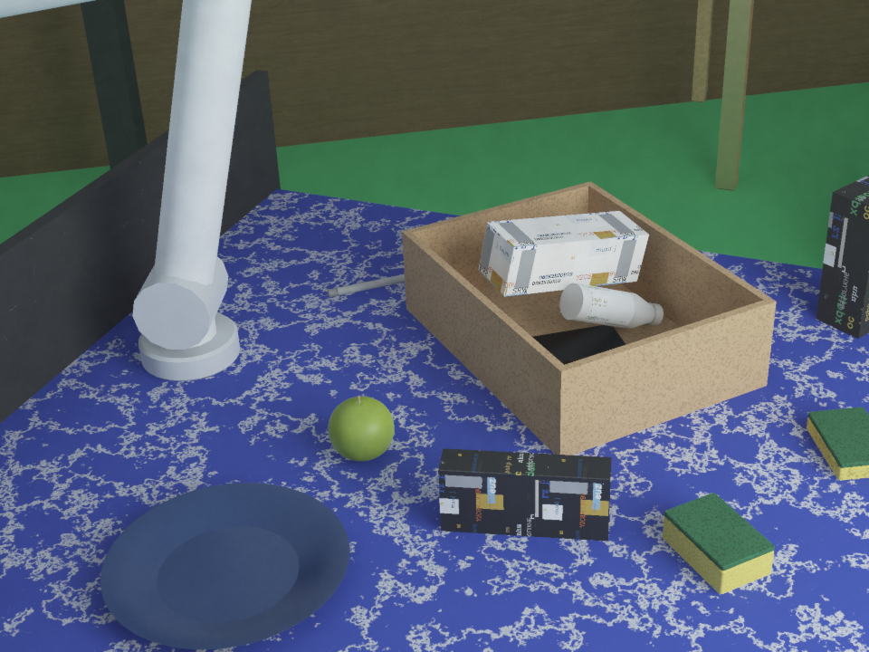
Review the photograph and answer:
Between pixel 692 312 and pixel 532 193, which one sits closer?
pixel 692 312

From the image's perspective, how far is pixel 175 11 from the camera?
146.84 inches

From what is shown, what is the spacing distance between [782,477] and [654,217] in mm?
2103

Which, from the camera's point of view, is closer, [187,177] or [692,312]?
[187,177]

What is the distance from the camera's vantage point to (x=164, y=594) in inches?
51.57

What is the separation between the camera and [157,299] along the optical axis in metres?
1.604

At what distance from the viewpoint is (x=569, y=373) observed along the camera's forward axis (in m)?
1.430

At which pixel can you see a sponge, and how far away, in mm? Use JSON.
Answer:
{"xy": [843, 440], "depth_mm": 1454}

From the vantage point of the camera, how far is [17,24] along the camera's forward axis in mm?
3665

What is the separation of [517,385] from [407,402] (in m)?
0.147

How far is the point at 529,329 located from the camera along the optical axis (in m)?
1.728

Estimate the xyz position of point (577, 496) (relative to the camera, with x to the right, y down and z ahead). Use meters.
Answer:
(0.147, 0.176, 1.334)

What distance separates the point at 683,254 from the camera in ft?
5.459

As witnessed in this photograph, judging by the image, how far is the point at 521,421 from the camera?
155.0 cm

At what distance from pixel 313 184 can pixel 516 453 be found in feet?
8.173

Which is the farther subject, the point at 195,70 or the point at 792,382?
the point at 792,382

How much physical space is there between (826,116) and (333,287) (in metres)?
2.650

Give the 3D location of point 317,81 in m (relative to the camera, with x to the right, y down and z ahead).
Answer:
(-0.355, -0.742, 3.915)
